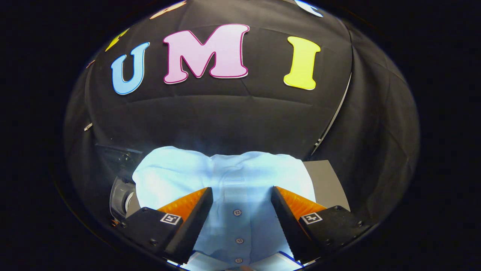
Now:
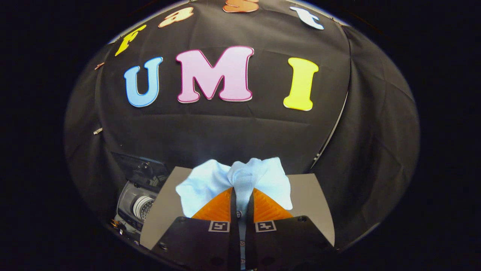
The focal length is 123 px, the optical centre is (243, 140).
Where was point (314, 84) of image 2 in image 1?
[316, 64]
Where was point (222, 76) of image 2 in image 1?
[213, 52]
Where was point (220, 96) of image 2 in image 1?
[210, 74]
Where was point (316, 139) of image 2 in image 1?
[319, 122]
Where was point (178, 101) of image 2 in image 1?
[164, 83]
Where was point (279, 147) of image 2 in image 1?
[279, 130]
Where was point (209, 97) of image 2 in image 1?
[198, 75]
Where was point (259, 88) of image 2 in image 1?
[255, 65]
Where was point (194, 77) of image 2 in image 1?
[181, 56]
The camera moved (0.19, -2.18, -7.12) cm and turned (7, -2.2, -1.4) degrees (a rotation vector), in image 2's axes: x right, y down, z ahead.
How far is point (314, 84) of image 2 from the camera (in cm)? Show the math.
Same point in image 1: (316, 64)
Lens distortion: too large to triangulate
Estimated depth ≈ 44.9 cm
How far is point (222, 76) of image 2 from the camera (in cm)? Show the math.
Same point in image 1: (213, 52)
Lens distortion: too large to triangulate
Estimated depth ≈ 44.9 cm
